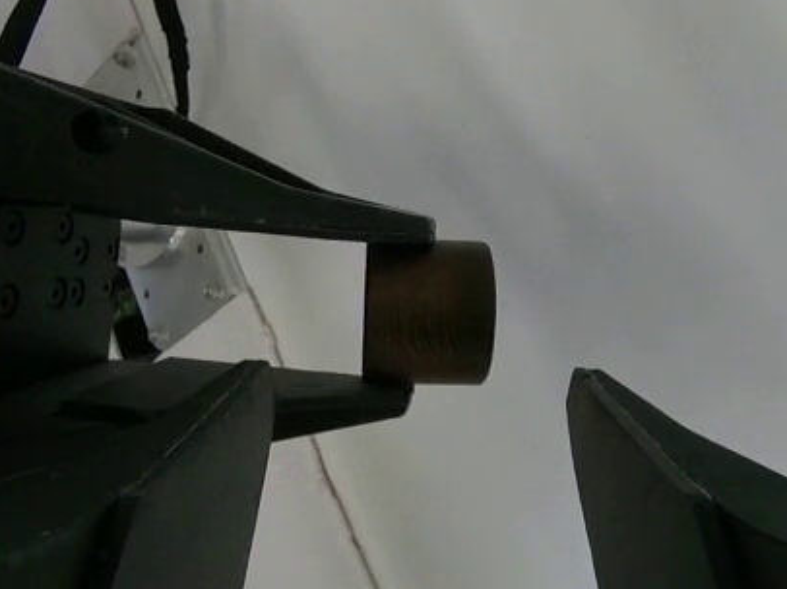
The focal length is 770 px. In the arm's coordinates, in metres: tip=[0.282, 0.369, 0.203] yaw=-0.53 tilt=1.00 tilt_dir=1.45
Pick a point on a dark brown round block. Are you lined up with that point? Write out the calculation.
Dark brown round block: at (429, 301)
Where the gripper would land if it went straight down: (487, 369)
Gap right in the picture ≈ -0.009 m
Gap up in the picture ≈ 0.016 m
Picture right, in the arm's axes = (cos(yaw), sin(yaw)) = (cos(-0.53), sin(-0.53)) = (0.863, -0.506)
Picture up, in the arm's axes = (-sin(yaw), cos(yaw)) = (0.506, 0.863)
Move = gap right × picture right + gap up × picture up = -0.009 × (0.863, -0.506) + 0.016 × (0.506, 0.863) = (0.000, 0.018) m
New position = tip + move = (0.282, 0.369) + (0.000, 0.018) = (0.282, 0.387) m
Distance to move = √(0.000² + 0.018²) = 0.018 m
Lined up (within 0.02 m)? 0.018 < 0.02, so yes
